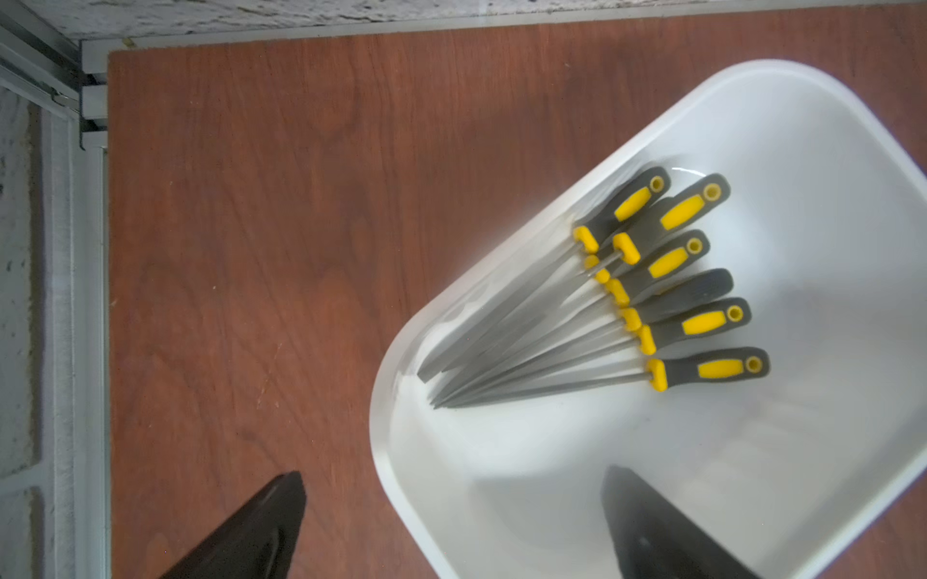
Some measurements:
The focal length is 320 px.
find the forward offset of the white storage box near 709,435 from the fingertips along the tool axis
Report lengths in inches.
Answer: 2.9 inches
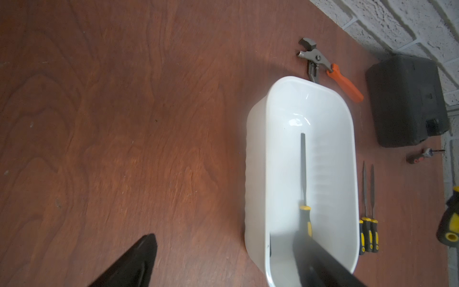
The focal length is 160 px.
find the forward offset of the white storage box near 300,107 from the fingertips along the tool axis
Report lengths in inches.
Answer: 8.2 inches
